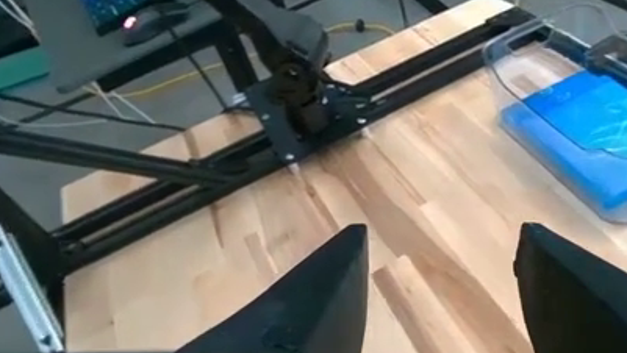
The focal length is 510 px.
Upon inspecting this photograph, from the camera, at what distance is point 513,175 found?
0.56 meters

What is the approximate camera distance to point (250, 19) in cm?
58.5

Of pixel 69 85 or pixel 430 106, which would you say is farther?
pixel 69 85

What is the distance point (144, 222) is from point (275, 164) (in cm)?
17.7

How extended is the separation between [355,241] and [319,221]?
0.51 m

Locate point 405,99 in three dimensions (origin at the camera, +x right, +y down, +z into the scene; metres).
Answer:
(0.134, -0.111, 0.711)

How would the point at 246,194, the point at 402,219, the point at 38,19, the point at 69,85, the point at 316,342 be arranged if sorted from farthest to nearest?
the point at 38,19
the point at 69,85
the point at 246,194
the point at 402,219
the point at 316,342

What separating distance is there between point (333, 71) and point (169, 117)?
71.04 inches

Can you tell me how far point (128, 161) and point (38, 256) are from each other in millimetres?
152

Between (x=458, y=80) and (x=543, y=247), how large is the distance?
0.68m

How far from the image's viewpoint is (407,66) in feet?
2.47

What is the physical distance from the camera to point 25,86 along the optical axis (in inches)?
125.05

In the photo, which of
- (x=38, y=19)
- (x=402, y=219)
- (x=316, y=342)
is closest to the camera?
(x=316, y=342)

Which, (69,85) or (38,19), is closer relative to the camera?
(69,85)

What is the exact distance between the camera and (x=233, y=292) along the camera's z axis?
0.57 meters

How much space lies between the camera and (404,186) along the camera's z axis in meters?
0.61

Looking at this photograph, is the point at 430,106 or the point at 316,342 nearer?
the point at 316,342

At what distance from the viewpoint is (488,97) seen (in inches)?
26.43

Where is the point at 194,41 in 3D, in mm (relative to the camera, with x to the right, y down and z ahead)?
(-215, -252, 972)

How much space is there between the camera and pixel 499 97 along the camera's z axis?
2.179 feet

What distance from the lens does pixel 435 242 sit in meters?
0.53

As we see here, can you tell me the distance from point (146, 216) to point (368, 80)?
360mm

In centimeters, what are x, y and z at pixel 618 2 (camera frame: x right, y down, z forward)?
(143.1, -82.2, 214.4)
